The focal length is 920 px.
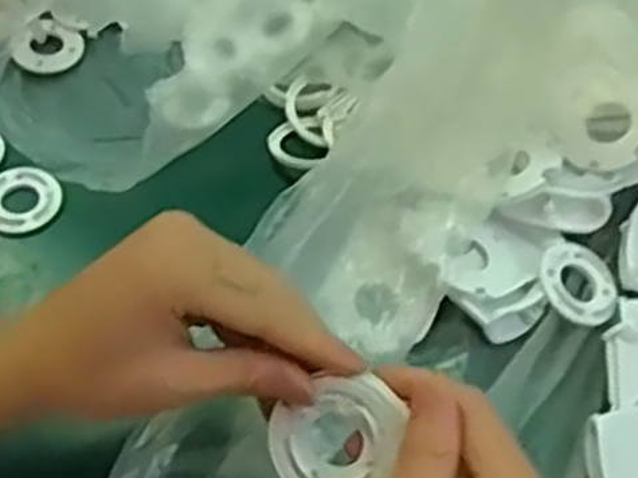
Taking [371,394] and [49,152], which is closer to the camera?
[371,394]

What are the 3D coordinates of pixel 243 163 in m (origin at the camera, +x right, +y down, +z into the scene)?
(-0.046, -0.046, 0.560)

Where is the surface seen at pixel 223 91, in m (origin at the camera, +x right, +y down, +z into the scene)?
(-0.056, -0.086, 0.540)

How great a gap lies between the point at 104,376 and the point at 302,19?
0.314m

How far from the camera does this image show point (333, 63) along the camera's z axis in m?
0.556

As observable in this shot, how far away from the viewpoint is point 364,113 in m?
0.468

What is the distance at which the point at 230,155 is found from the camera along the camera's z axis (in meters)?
0.553

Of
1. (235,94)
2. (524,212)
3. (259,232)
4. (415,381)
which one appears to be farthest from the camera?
(235,94)

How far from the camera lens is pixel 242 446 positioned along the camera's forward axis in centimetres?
42.6

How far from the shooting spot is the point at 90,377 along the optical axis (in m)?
0.337

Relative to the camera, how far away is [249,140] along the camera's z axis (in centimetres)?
55.7

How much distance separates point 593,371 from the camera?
0.460 m

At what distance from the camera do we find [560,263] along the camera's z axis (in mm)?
481

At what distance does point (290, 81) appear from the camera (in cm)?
55.3

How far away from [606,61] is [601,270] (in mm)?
117

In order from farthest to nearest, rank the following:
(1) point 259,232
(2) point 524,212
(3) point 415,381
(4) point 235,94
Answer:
(4) point 235,94 → (2) point 524,212 → (1) point 259,232 → (3) point 415,381

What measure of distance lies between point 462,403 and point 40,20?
1.266 feet

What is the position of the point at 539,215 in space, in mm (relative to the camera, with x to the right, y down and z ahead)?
(115, -12, 493)

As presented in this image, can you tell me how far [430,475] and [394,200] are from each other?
0.637ft

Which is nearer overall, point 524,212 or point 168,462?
point 168,462

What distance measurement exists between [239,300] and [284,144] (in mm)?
226

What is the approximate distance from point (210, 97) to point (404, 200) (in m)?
0.137

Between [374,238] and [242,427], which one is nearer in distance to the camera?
[242,427]
